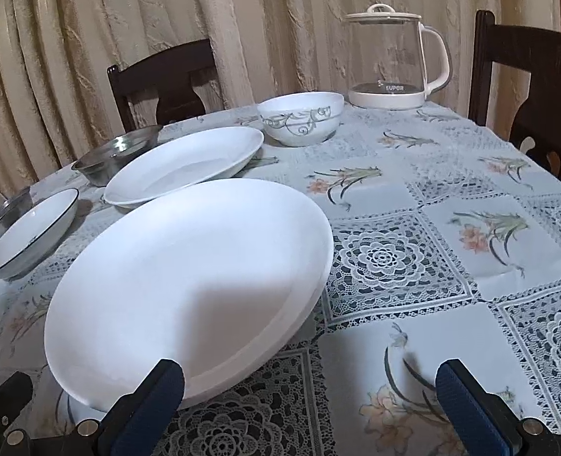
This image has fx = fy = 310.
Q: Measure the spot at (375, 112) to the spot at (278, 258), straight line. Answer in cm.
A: 38.3
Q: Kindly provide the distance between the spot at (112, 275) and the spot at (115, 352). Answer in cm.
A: 7.3
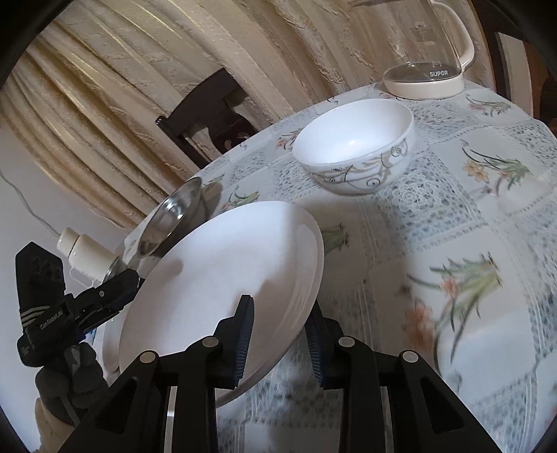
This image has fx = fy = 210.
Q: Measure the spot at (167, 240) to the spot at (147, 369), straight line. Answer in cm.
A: 23.7
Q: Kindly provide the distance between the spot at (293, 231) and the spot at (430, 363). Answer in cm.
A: 12.7
